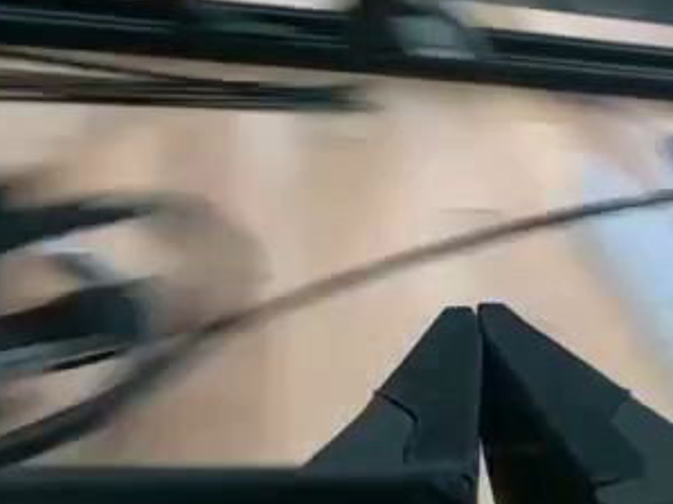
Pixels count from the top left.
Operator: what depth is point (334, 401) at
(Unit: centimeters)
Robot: Depth: 32.2 centimeters.
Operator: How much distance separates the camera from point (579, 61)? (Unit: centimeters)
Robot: It's 60.3 centimeters away.
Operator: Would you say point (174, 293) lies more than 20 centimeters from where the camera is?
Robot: yes
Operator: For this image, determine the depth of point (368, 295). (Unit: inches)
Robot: Roughly 14.8 inches.
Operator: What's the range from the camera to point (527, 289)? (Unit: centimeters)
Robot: Maybe 39.5 centimeters.
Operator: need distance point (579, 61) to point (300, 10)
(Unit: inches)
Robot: About 9.5 inches, straight-line.
